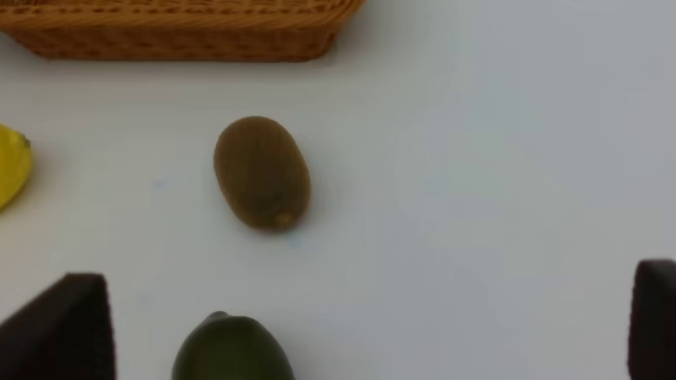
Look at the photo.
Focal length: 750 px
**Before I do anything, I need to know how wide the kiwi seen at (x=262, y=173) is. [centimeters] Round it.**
5 cm.

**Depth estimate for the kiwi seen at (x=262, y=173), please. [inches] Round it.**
17 in.

